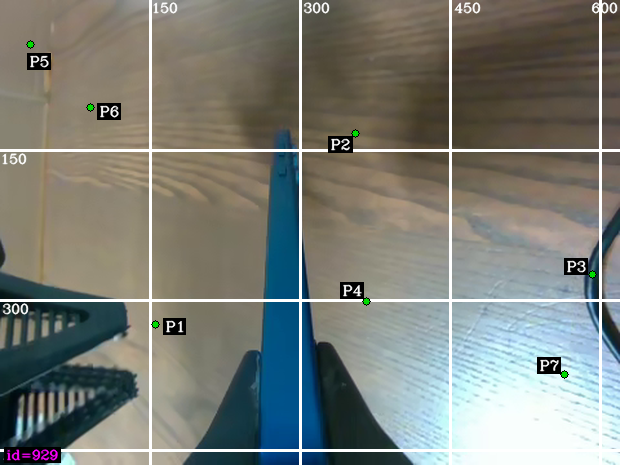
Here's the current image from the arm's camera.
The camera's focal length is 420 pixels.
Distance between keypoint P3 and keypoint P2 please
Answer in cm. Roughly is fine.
15 cm
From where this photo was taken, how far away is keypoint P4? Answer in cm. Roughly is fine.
28 cm
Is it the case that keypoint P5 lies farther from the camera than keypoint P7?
Yes
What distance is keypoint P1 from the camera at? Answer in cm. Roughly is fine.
45 cm
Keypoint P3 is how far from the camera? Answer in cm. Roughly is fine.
20 cm
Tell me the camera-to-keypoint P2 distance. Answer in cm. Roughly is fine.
28 cm
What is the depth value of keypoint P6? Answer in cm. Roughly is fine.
57 cm
